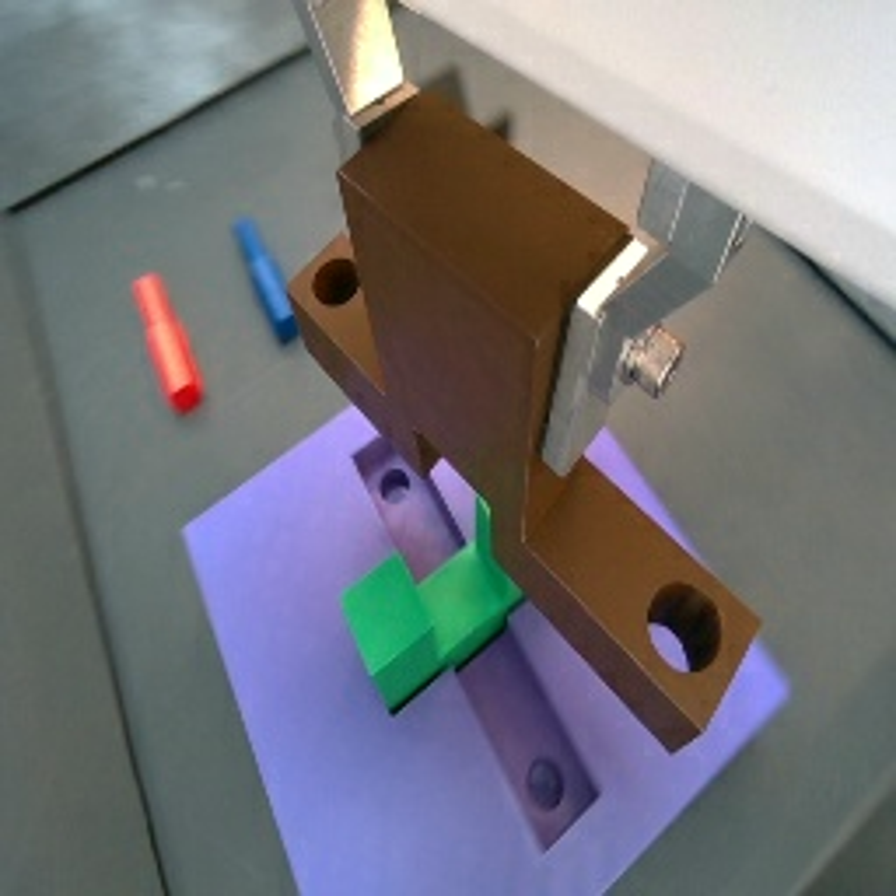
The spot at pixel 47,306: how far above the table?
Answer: ~0.0 cm
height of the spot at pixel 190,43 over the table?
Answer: ~3.5 cm
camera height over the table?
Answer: ~33.3 cm
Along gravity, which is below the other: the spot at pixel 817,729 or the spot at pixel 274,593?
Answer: the spot at pixel 817,729
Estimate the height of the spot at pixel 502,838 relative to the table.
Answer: ~5.3 cm
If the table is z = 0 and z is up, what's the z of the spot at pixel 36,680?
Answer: ~3.7 cm
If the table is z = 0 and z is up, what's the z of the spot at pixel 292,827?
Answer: ~5.4 cm
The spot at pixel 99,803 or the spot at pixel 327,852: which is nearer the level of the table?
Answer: the spot at pixel 99,803
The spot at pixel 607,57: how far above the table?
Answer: ~28.9 cm
